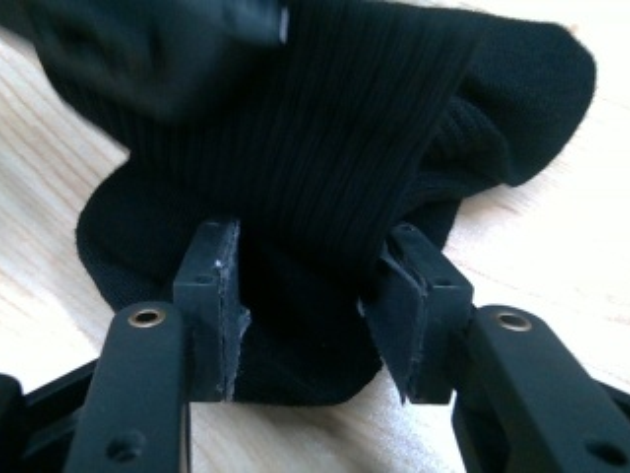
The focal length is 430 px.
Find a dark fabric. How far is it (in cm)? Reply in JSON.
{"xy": [412, 105], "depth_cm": 6.6}
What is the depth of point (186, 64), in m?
0.061
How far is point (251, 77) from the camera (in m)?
0.068
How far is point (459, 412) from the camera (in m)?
0.060
